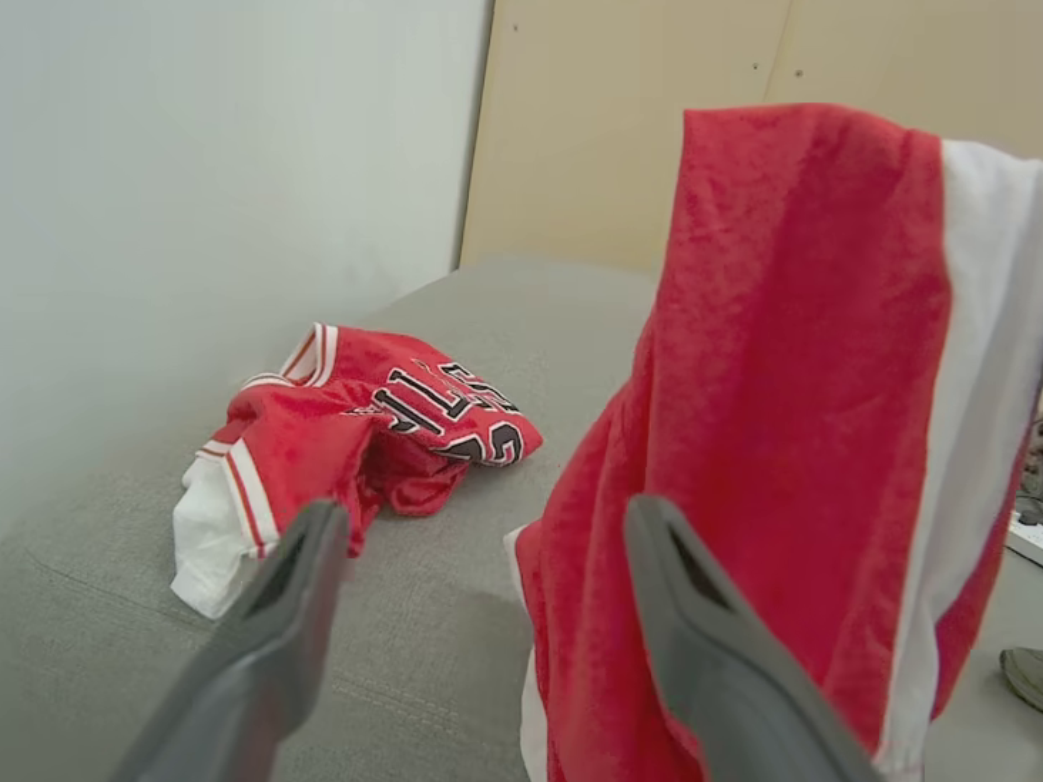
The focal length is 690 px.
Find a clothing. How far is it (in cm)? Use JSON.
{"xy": [364, 428], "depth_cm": 41.8}
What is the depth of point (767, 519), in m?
0.209
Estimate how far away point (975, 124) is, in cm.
98.9
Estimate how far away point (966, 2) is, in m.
0.937
